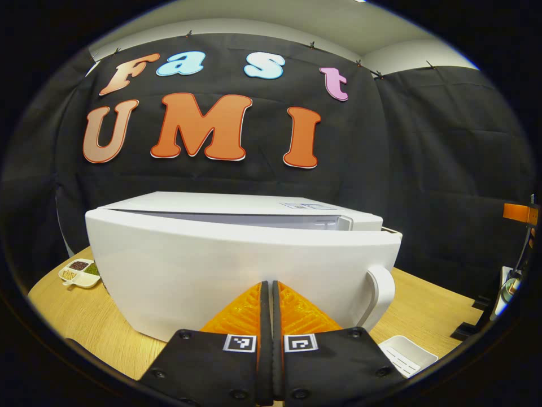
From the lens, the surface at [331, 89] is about 0.722 meters away.
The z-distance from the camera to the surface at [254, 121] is 0.651 meters.
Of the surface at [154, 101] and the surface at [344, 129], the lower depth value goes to the surface at [154, 101].
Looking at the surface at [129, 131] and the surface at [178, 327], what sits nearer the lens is the surface at [178, 327].
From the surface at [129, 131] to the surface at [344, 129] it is 0.963 meters.
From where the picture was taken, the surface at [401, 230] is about 0.744 meters away.
